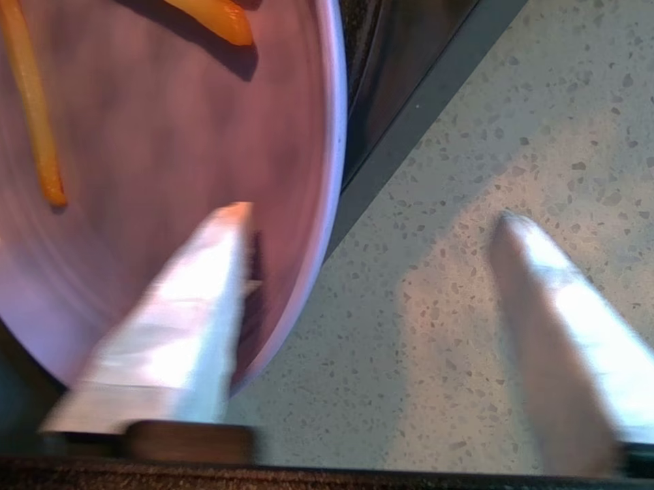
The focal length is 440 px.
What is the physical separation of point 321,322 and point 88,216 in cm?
11.1

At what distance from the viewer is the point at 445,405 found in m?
0.18

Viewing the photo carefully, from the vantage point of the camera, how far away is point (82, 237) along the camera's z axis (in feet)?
0.62

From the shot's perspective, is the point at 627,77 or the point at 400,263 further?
the point at 400,263

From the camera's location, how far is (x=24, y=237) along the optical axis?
0.619 ft

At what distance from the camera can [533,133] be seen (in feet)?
0.46

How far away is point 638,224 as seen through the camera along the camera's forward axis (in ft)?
0.44

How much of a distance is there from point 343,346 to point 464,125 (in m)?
0.10

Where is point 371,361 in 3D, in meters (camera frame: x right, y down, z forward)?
(0.019, 0.050, 0.190)

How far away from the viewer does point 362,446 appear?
204 mm

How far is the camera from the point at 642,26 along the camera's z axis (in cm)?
12.2

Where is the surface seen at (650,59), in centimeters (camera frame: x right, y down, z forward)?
(9.2, -5.3, 12.3)

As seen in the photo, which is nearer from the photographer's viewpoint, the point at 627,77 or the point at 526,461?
the point at 627,77

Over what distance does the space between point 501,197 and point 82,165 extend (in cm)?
16.6

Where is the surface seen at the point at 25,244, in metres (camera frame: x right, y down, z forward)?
(-0.129, 0.000, 0.188)

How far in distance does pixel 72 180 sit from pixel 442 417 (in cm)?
18.6

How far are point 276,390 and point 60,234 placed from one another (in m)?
0.12

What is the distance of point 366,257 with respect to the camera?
180 mm

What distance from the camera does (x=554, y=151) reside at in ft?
0.46

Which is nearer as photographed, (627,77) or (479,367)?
(627,77)

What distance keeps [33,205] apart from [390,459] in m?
0.19
